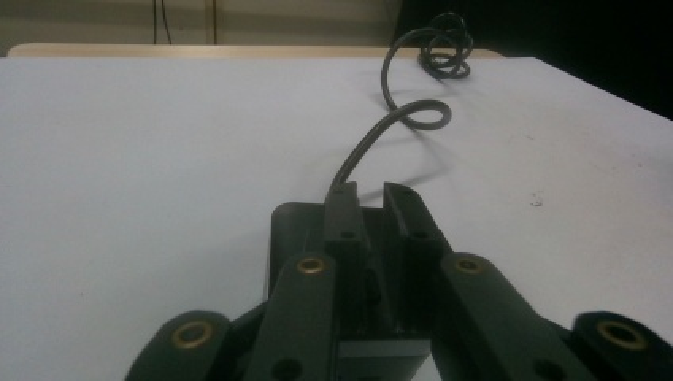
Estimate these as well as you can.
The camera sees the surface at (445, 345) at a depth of 7.0cm.
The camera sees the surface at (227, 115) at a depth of 29.4cm.
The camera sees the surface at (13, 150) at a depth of 21.9cm.
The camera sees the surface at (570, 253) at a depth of 24.2cm.
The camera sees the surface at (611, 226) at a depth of 27.8cm.
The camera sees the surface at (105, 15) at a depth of 116.3cm.
